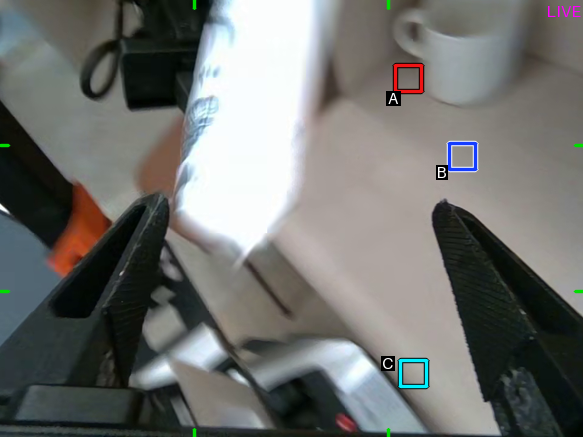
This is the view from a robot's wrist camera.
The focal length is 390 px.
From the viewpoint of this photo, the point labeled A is 19 in away.
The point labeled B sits 17 in from the camera.
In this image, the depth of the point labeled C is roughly 14 in.
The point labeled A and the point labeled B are 5 in apart.
